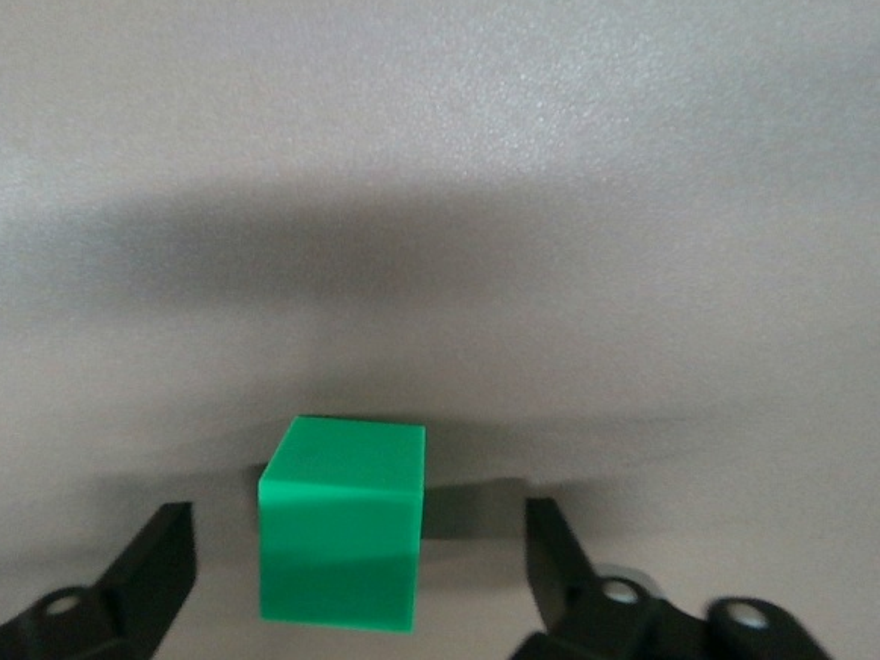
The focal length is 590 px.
What's the vertical misalignment between the gripper heading and the green cube, seen in the wrist cam? Measure in cm. Leave out the unit. Count down as positive.
=> -2.3
Determine the left-right offset of the green cube from the fingertips. Measure in cm. Leave out the unit. Count left as positive.
=> 0.2
